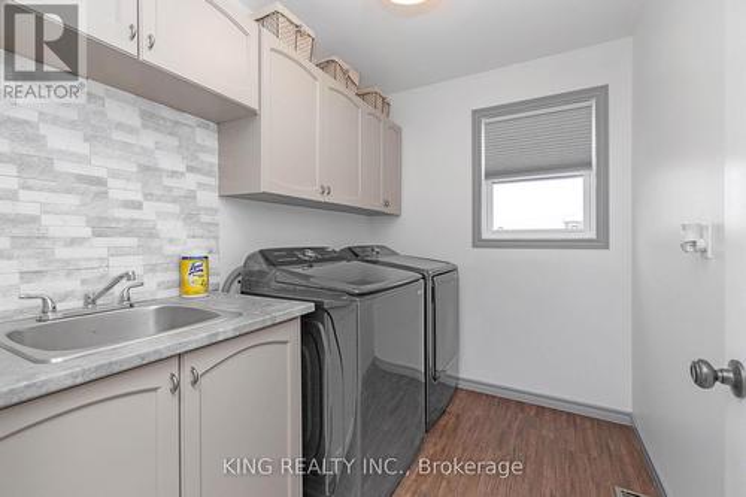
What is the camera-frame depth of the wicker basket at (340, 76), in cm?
215.4
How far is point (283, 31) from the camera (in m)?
1.686
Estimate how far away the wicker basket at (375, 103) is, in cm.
268.0
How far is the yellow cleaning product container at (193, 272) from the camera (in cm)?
154.6
